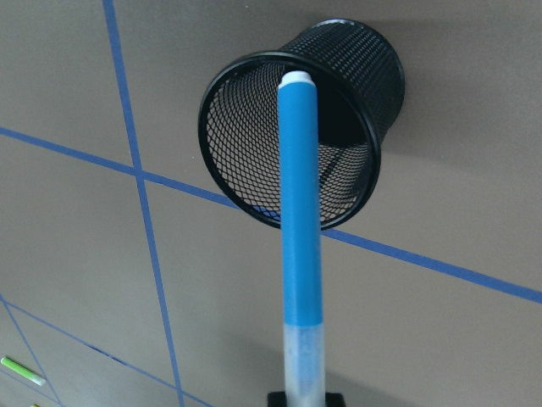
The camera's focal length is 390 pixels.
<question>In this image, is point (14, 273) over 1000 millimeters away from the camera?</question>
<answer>No</answer>
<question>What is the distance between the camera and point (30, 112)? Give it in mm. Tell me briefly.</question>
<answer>Point (30, 112) sits 401 millimeters from the camera.</answer>
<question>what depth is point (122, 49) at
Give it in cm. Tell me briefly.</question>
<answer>From where the picture was taken, point (122, 49) is about 31.0 centimeters away.</answer>
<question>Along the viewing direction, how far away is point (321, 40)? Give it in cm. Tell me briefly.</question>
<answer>Along the camera's viewing axis, point (321, 40) is 18.7 centimeters out.</answer>
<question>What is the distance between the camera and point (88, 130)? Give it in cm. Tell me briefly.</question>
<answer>The depth of point (88, 130) is 37.8 centimeters.</answer>
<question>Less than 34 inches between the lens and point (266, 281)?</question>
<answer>Yes</answer>
